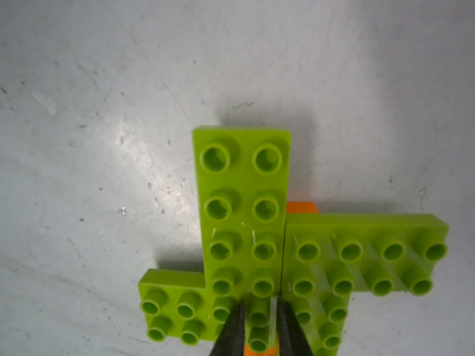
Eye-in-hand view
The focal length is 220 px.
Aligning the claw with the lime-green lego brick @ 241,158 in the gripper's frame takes 7 millimeters left and 67 millimeters up.
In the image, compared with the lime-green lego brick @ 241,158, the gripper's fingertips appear lower.
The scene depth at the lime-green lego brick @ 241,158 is 68 millimeters.
